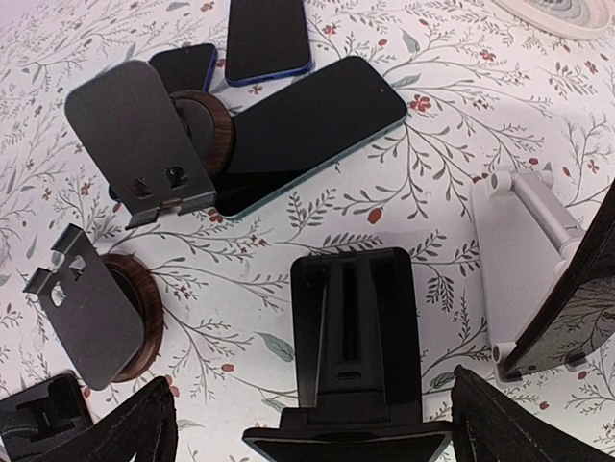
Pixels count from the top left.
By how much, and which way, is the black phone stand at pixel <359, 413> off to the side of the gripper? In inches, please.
right 0.6 in
